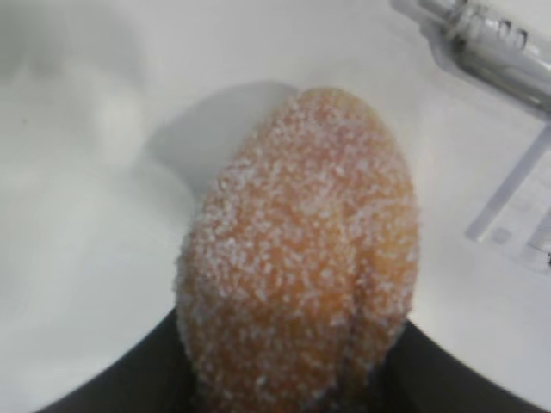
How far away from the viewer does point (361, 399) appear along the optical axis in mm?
78

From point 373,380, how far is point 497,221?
2.64 inches

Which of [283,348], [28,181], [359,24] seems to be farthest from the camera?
[28,181]

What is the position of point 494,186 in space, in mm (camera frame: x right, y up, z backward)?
(60, 2, -118)

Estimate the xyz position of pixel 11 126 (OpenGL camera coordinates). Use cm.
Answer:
(-7.8, 2.0, -12.5)

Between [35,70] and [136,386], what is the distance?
0.095 meters

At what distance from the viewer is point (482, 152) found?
0.379ft

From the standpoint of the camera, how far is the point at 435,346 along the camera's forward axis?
0.269 ft

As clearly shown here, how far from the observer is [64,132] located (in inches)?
4.91

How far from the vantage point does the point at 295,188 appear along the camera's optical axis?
78 mm

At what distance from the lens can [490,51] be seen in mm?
99

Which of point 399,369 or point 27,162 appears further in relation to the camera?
point 27,162

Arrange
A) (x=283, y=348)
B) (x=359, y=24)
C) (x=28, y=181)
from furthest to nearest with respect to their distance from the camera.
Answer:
(x=28, y=181) > (x=359, y=24) > (x=283, y=348)

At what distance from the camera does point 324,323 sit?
7.4 centimetres

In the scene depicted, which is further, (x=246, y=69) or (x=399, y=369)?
(x=246, y=69)

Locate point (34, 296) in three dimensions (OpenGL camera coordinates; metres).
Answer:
(-0.081, -0.035, -0.143)

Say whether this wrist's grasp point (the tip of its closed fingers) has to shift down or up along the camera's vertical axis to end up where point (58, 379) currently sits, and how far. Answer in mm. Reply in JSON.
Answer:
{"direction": "down", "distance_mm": 35}

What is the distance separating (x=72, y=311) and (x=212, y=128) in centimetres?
8.0

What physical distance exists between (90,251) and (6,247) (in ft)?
0.092

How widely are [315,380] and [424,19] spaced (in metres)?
0.088

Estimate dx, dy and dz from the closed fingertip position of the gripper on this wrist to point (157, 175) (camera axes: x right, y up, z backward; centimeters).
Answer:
(-3.8, 3.7, -0.6)

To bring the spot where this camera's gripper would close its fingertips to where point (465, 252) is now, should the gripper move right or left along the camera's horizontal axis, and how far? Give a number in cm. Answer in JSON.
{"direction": "right", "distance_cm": 5.3}

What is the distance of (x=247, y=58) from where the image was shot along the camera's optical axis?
114mm

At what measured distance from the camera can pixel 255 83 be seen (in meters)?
0.116

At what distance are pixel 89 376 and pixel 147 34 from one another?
0.388 ft

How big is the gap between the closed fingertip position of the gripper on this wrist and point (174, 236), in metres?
0.040

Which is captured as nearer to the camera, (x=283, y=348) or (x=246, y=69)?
(x=283, y=348)
